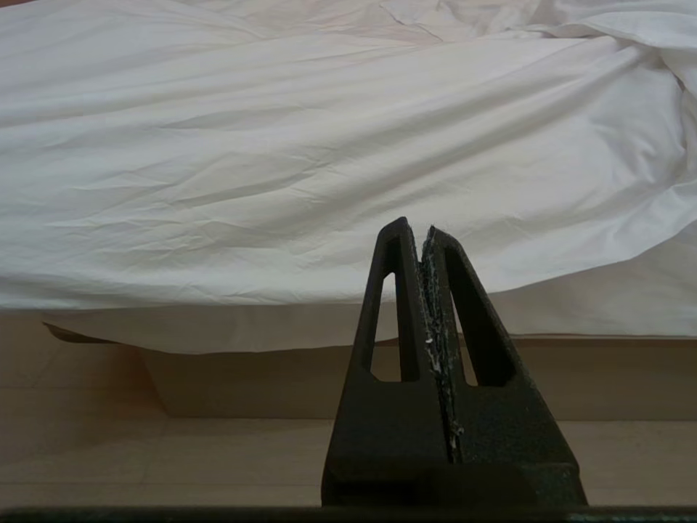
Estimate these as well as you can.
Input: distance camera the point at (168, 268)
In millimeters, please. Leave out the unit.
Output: 466
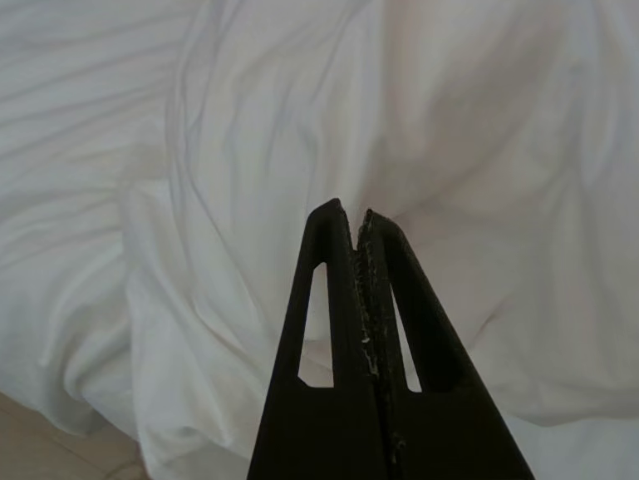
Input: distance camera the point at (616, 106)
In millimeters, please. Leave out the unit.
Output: 212
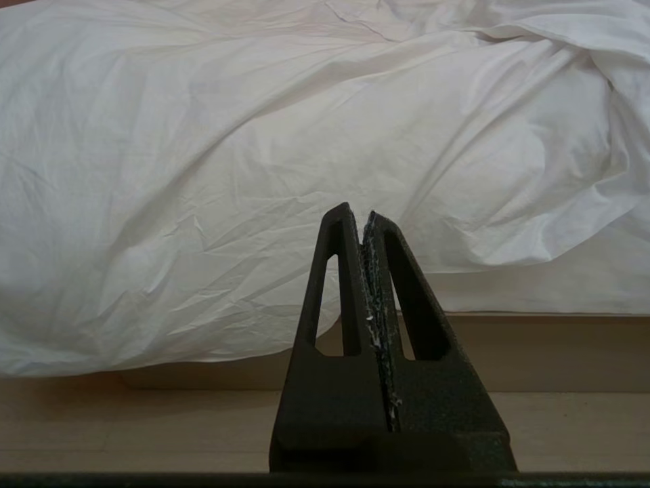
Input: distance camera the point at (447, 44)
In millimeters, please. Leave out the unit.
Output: 525
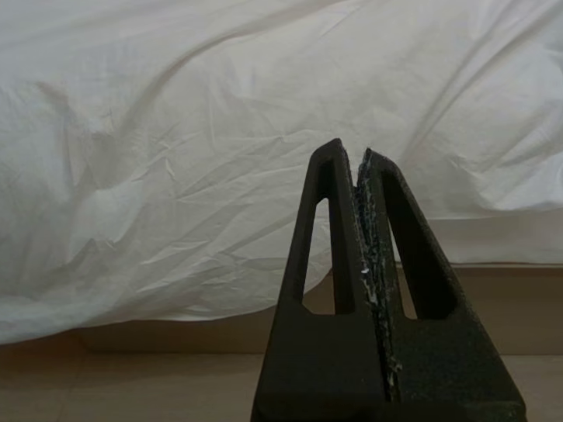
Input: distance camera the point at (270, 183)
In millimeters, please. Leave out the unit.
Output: 474
